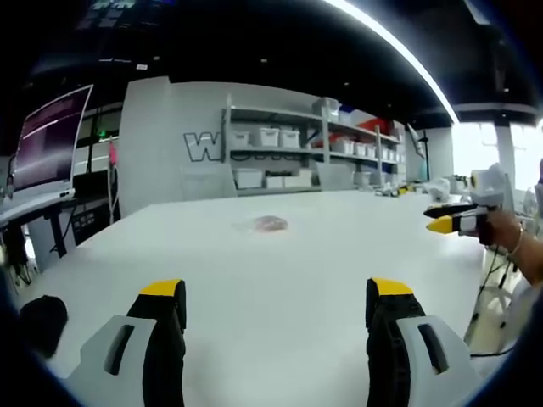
**Question:** Which of the two, pixel <327, 175> or pixel <248, 149>, is further from the camera? Use a full sentence.
**Answer:** Of pixel <327, 175> and pixel <248, 149>, the one farther from the camera is pixel <248, 149>.

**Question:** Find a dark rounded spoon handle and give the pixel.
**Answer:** I can't find the dark rounded spoon handle in this picture.

**Question:** Estimate the distance between the camera and the table near <279, 288>. Round it. Use a full sentence.
**Answer:** From where the picture was taken, the table near <279, 288> is about 20 cm away.

